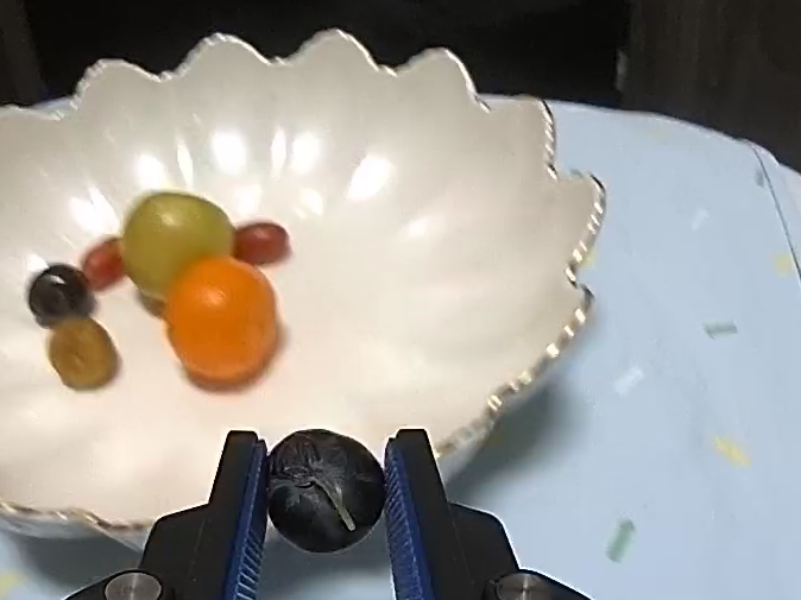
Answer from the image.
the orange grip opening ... 3.9 cm.
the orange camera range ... 24.7 cm.
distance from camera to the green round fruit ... 27.7 cm.
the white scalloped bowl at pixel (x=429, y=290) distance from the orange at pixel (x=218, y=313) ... 9.1 cm.
